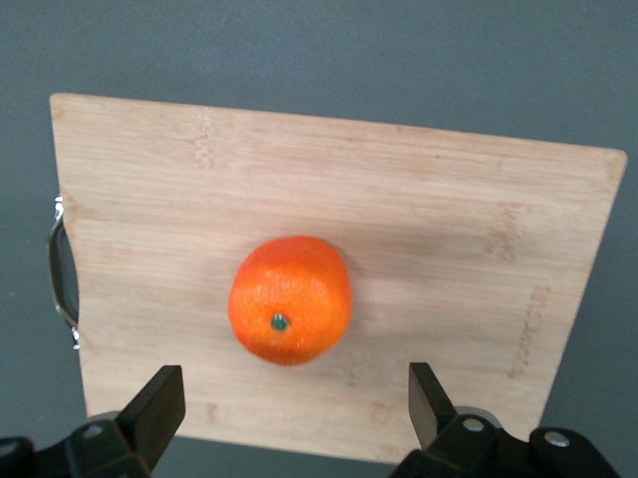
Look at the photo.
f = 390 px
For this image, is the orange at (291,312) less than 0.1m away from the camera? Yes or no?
no

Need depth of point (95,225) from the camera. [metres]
Roughly 0.244m.

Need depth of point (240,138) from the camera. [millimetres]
Approximately 222mm.

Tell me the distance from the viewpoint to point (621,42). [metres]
About 0.207m from the camera.

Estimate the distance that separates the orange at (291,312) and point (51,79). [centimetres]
Roughly 20.2cm.

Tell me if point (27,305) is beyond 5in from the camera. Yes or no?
yes

